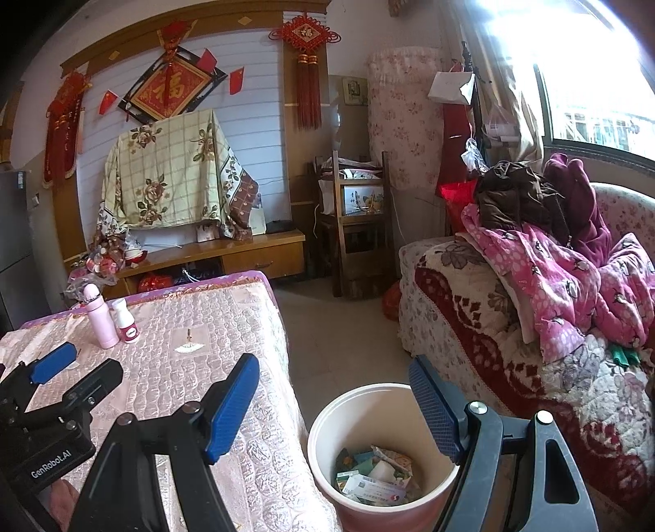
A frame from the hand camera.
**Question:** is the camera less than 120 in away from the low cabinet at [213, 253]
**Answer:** yep

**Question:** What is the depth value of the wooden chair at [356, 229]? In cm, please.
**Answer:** 151.4

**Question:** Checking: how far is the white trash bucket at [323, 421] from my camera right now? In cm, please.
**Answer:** 40.3

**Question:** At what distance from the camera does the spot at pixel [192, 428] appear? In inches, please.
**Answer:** 2.5

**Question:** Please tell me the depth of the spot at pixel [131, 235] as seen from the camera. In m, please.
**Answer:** 1.342

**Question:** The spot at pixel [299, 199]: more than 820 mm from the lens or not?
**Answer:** yep

